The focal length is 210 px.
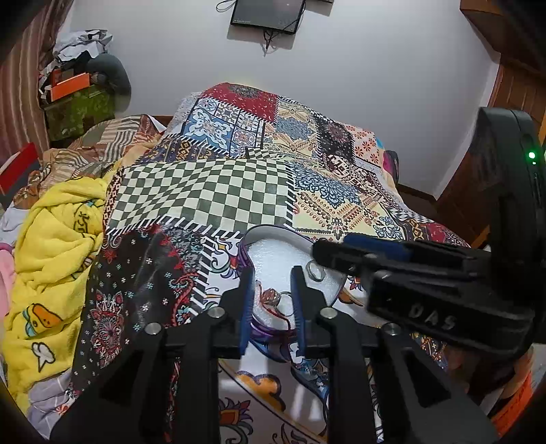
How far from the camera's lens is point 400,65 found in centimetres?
97.2

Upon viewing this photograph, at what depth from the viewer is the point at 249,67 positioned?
1074 millimetres

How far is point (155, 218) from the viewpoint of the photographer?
196 mm

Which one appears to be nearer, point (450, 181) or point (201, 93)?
point (201, 93)

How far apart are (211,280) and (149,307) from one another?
0.065 meters

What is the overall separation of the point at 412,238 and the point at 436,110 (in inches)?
68.38

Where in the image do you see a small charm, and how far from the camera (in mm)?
[271, 298], 155 mm

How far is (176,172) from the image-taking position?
26.7cm

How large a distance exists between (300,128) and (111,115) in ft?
4.865

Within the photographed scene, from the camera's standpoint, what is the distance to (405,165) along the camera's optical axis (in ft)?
5.222

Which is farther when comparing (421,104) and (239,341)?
(421,104)

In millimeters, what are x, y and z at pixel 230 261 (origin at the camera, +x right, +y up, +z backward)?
(-41, -39, -194)

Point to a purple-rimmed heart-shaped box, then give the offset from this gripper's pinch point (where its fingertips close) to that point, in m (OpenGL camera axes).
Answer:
(266, 230), offset (-0.006, 0.026, -0.063)

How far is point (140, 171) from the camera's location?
264 millimetres

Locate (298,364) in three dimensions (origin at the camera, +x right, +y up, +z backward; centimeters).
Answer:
(1.9, -11.2, -13.4)

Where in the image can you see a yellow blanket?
(51, 246)

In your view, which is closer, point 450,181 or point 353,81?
point 353,81

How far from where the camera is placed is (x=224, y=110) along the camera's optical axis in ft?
1.706

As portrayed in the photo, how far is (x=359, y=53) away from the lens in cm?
97.0

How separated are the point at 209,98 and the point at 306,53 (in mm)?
943
